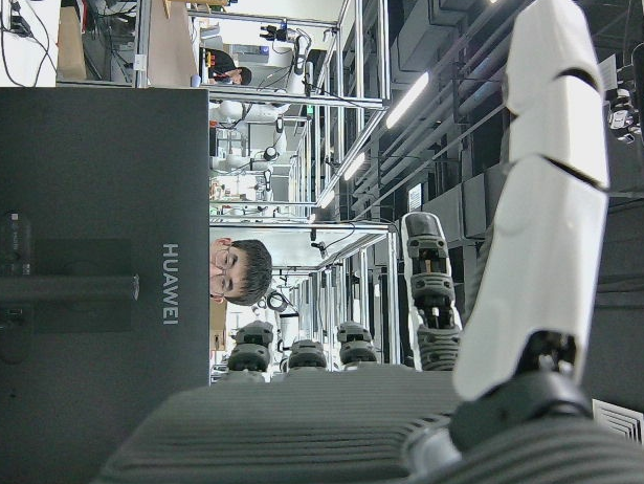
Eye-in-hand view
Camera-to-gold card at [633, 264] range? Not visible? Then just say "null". null
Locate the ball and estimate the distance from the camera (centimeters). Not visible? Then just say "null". null
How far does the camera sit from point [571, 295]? 7.6 centimetres
